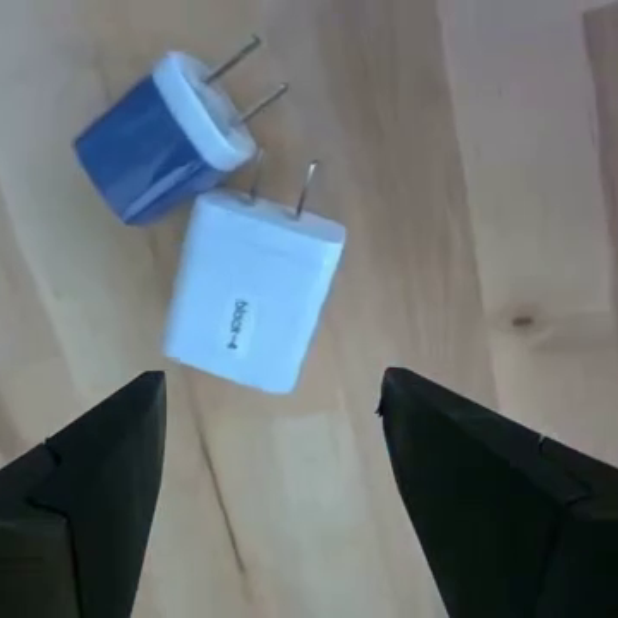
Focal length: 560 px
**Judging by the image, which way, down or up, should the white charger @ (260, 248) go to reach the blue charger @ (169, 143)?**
Up

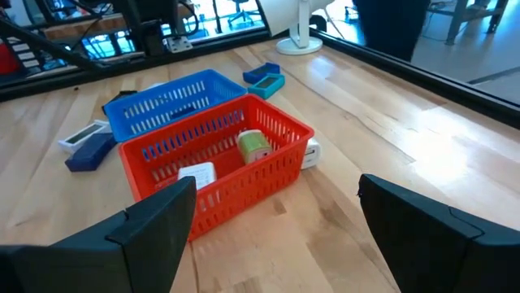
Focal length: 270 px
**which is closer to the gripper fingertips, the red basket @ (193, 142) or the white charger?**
The white charger

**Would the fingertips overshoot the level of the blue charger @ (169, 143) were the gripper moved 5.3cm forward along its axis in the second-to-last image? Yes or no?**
Yes

